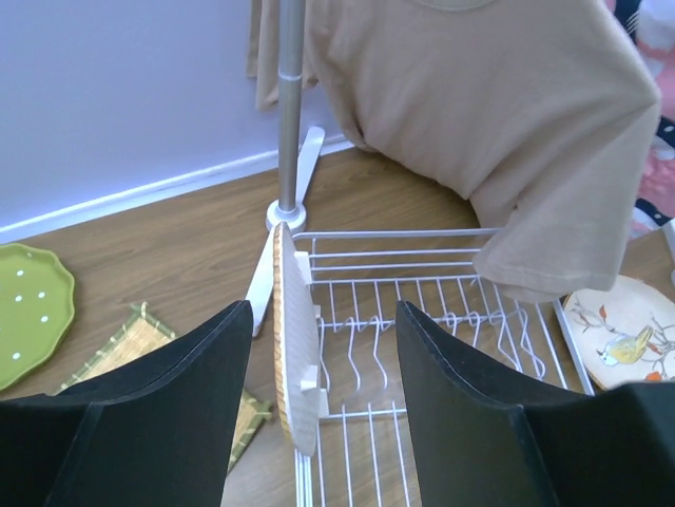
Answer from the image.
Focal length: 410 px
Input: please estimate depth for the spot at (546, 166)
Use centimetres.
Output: 37.2 centimetres or so.
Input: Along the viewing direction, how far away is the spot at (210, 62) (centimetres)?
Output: 52.3 centimetres.
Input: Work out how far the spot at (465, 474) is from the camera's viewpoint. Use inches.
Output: It's roughly 2.8 inches from the lens.
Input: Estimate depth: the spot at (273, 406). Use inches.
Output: Around 19.2 inches.
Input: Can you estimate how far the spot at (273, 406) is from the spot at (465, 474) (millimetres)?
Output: It's about 450 millimetres.
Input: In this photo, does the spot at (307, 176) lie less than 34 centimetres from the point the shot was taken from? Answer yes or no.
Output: No.
